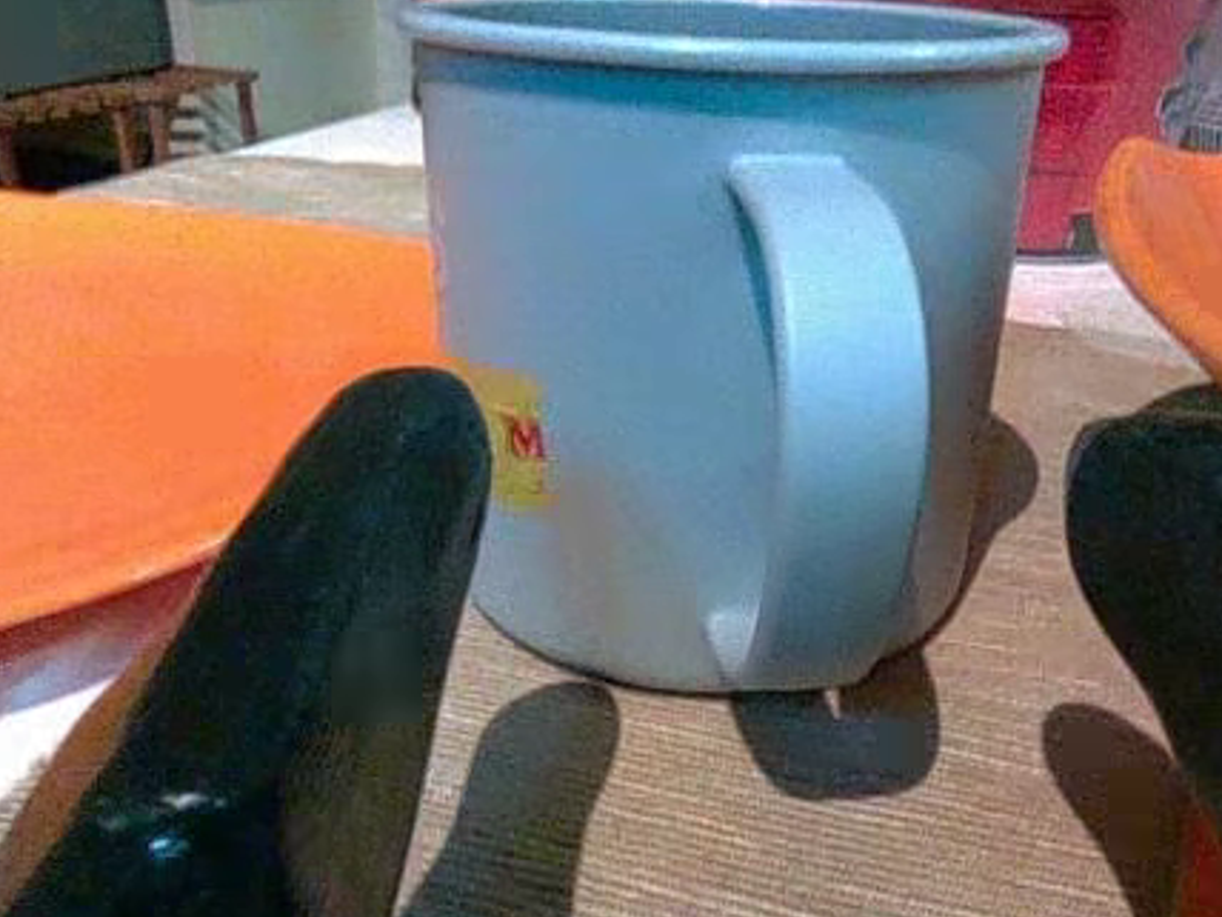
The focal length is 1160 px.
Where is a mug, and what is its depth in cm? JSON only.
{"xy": [726, 329], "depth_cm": 11.8}
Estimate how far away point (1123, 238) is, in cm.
13.6
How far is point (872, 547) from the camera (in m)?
0.098
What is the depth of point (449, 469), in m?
0.096
